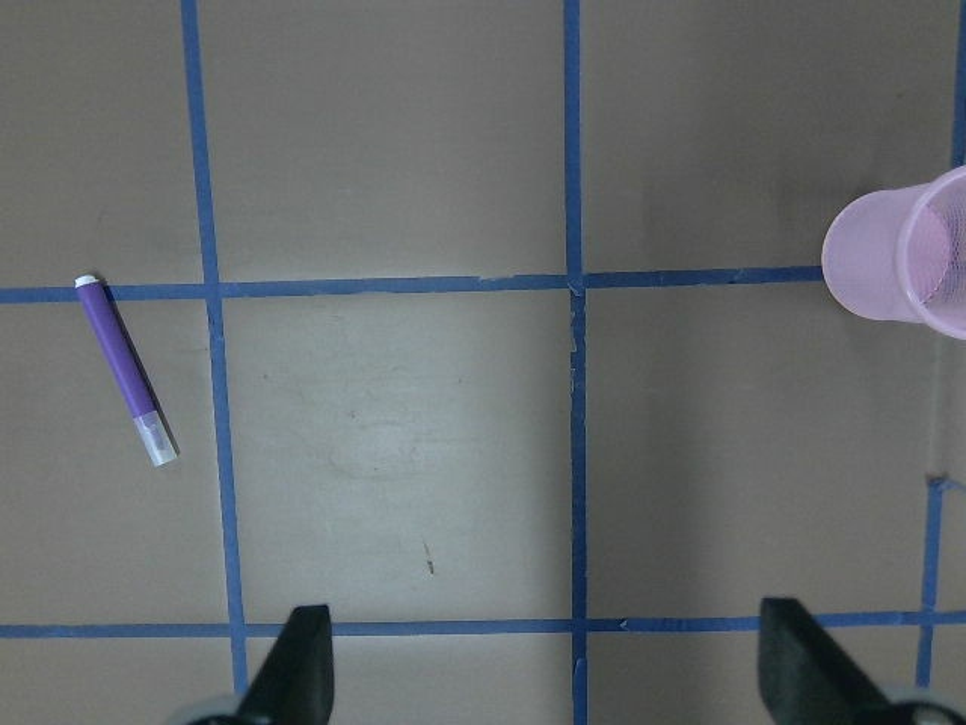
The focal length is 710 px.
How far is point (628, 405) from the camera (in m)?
0.474
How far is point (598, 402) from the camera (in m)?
0.474
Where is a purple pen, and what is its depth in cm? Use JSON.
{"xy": [101, 316], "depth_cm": 46.7}
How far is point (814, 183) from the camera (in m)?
0.443
